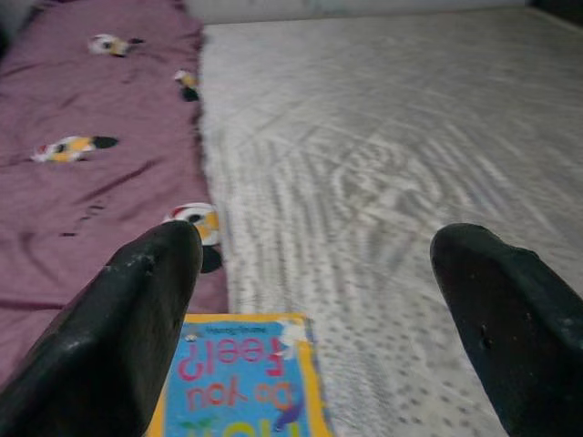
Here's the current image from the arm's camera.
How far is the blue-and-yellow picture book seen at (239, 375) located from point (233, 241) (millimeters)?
206 millimetres
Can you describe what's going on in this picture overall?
Two dark gripper fingers reach in from the bottom of the view over a pale, patterned fabric surface. A colourful children's book lies upside down near the left finger, and a printed cloth with cartoon figures is spread along the left side. The picture is rather dim and a bit blurry.
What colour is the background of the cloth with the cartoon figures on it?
The cloth is a dusty purple or mauve colour.
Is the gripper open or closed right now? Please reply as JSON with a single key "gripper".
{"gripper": "open"}
